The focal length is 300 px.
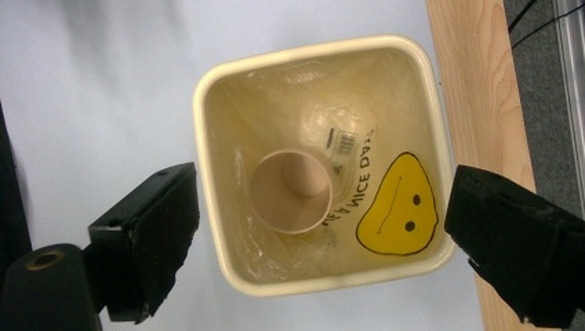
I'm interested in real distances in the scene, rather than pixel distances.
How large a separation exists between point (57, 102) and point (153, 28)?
0.464ft

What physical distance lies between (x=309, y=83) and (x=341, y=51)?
5.8cm

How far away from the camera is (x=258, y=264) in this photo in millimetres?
209

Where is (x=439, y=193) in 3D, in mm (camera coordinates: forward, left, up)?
(202, -100, -19)

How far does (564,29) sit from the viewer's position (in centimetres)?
101.0

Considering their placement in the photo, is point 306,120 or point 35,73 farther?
point 35,73

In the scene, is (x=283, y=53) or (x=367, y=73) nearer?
(x=283, y=53)

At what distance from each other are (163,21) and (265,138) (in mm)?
197

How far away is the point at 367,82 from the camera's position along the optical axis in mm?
251

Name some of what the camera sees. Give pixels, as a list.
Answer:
- clear plastic liner bag [276,131]

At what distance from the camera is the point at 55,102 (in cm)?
34.4

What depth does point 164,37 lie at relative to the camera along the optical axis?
0.340m

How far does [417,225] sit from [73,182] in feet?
1.215

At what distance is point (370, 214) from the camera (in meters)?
0.263

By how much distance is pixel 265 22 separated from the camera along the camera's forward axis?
1.108 feet

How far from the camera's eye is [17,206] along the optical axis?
0.344 metres

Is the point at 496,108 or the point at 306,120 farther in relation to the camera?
the point at 496,108

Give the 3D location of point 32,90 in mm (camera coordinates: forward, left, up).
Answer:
(344, 300, 86)
